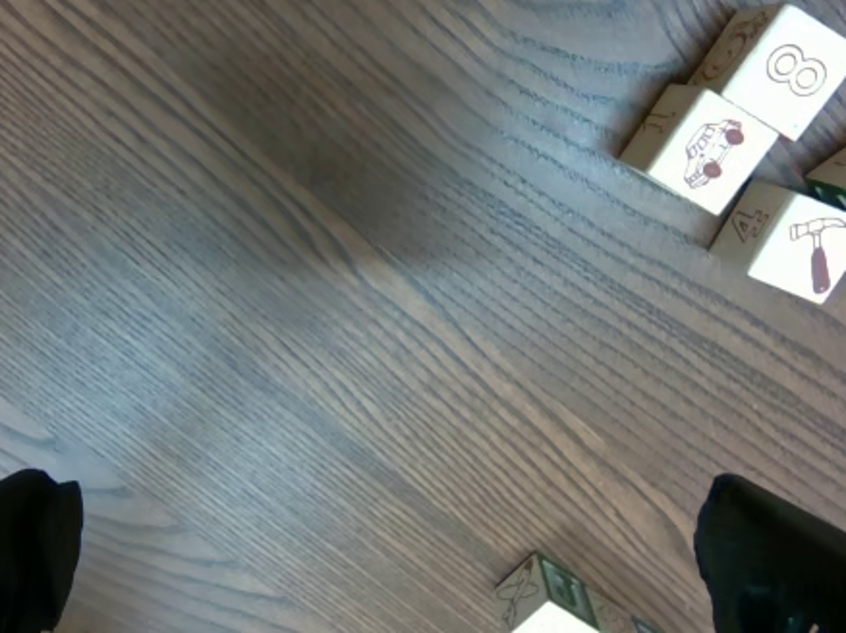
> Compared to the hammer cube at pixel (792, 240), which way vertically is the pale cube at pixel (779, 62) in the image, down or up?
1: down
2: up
2
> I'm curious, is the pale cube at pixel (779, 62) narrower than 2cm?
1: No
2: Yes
1
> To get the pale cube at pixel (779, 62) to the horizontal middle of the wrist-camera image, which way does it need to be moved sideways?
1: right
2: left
2
